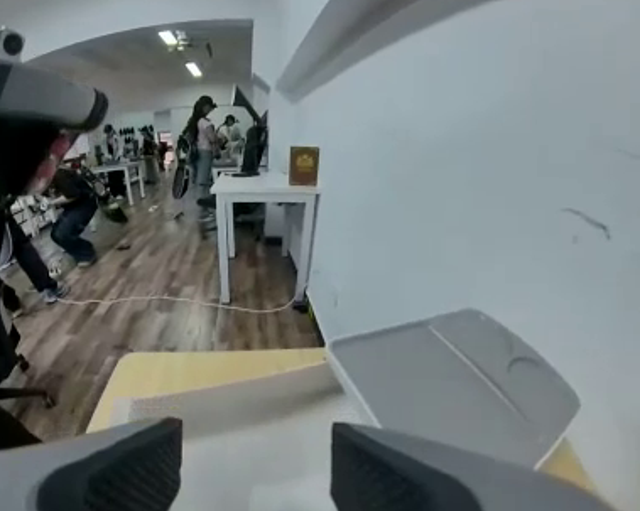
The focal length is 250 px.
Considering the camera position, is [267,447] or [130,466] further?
[267,447]

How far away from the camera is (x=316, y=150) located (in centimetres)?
159.4

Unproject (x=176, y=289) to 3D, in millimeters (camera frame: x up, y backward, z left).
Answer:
(-252, -1818, 1144)

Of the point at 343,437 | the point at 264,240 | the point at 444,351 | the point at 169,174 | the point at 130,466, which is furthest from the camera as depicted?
the point at 169,174

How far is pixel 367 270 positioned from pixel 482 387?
28.94 inches

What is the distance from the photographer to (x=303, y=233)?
1.74 m

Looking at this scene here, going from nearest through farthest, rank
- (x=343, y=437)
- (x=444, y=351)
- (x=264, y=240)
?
(x=343, y=437) → (x=444, y=351) → (x=264, y=240)

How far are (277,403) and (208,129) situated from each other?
3.74 metres

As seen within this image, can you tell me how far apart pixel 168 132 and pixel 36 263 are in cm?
432.6

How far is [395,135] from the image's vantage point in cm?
78.5

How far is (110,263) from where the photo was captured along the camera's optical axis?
2.00 metres

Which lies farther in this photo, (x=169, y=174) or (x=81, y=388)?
(x=169, y=174)

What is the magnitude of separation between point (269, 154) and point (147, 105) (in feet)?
12.79

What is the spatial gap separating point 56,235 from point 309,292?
8.093 feet

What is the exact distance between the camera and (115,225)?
300.7 cm

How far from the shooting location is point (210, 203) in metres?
2.59

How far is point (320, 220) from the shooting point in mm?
1579

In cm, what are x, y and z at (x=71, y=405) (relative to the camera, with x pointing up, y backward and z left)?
(-71.0, -71.6, 117.0)

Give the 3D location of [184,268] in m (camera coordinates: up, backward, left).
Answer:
(-0.100, -2.132, 1.234)

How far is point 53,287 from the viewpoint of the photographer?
1.36m

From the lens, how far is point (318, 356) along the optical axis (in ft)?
1.29

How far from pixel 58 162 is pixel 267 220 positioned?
2.77 m

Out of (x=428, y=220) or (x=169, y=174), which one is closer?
(x=428, y=220)
